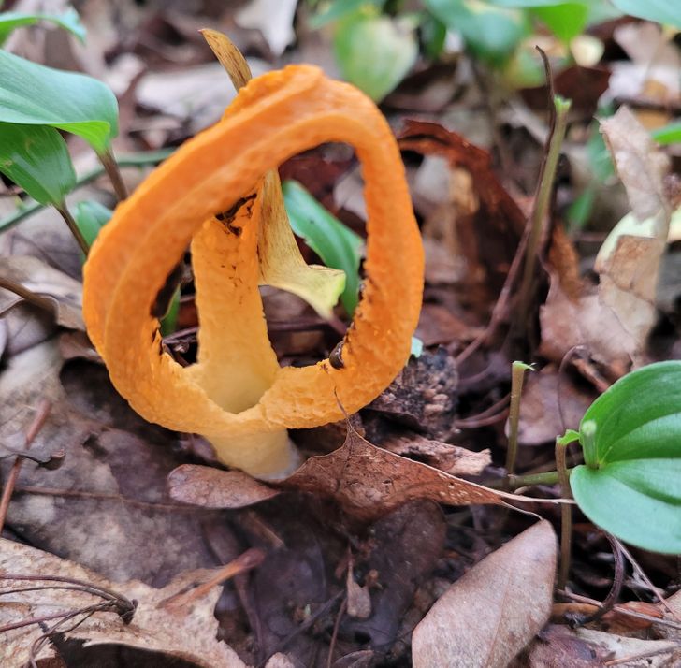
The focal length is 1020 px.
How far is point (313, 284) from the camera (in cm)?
18.8
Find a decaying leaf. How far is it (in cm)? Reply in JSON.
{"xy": [616, 266], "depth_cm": 22.3}
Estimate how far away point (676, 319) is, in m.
0.243
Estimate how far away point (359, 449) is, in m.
0.183
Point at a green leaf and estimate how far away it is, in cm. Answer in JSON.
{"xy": [326, 238], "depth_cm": 21.3}
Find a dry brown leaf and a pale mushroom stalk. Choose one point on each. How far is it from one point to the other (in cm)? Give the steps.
Dry brown leaf: pixel (340, 481), depth ≈ 18.8 cm
Pale mushroom stalk: pixel (235, 335), depth ≈ 18.4 cm
Offset in the image plane ≈ 3.3 cm
Depth offset = 18.8 - 18.4 = 0.4 cm
Total distance = √(offset in the image plane² + depth offset²) = √(3.3² + 0.4²) = 3.3 cm
